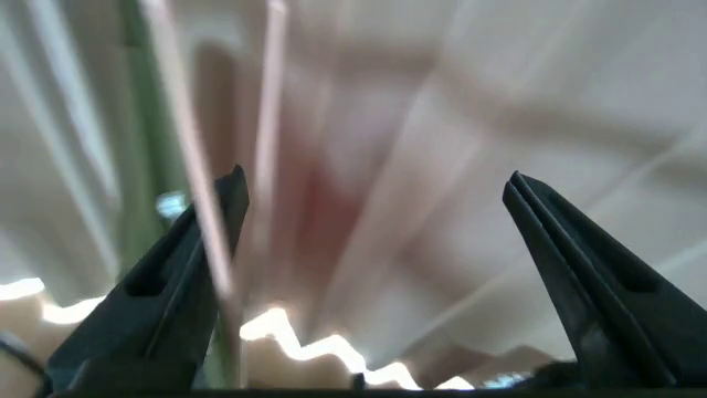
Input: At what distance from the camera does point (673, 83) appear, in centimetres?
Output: About 31.5cm.
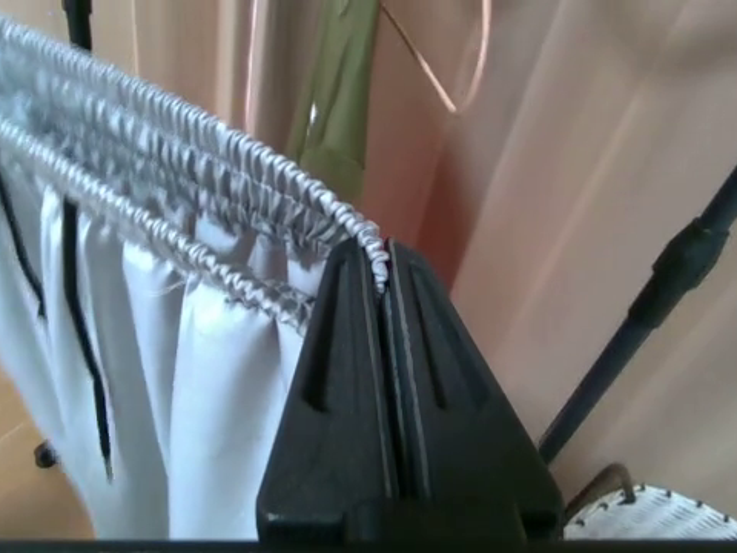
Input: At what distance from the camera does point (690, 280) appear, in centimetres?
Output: About 35.0cm.
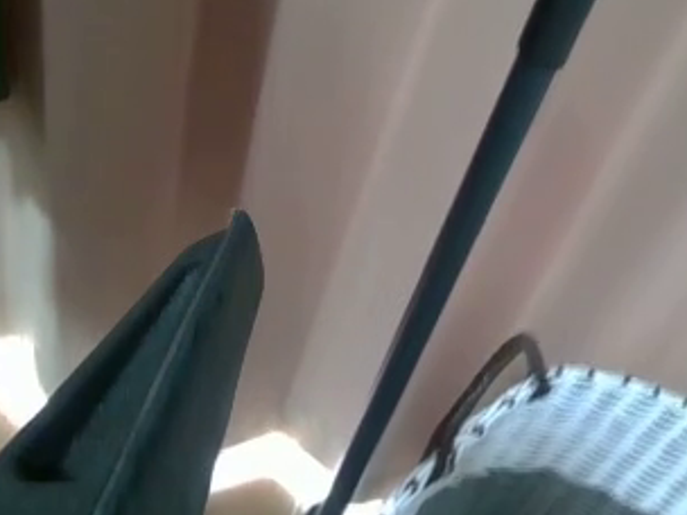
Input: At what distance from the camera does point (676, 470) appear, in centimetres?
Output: About 64.2cm.
